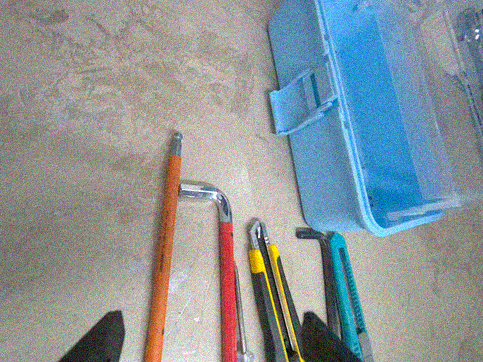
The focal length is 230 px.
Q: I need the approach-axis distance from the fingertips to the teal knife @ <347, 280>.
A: Approximately 4.9 in.
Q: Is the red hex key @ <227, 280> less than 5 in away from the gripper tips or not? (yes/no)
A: Yes.
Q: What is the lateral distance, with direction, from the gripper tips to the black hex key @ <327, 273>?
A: Right 5.2 in.
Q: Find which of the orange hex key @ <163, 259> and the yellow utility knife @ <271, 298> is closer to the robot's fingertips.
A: The orange hex key.
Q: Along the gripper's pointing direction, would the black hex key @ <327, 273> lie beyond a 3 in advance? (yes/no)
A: Yes.
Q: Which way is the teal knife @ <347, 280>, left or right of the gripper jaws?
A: Right.
